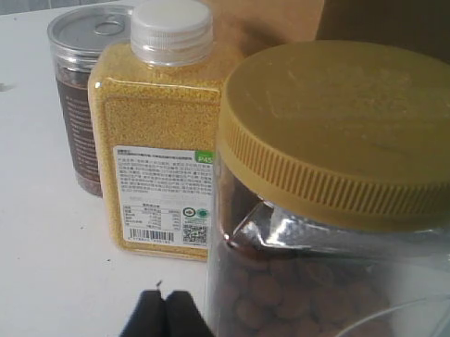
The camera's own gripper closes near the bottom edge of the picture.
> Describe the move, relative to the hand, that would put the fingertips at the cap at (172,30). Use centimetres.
Right: 0.4cm, up: 7.2cm, forward: 12.0cm
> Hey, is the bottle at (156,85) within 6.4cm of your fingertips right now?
No
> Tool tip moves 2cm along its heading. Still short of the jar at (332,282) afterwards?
Yes
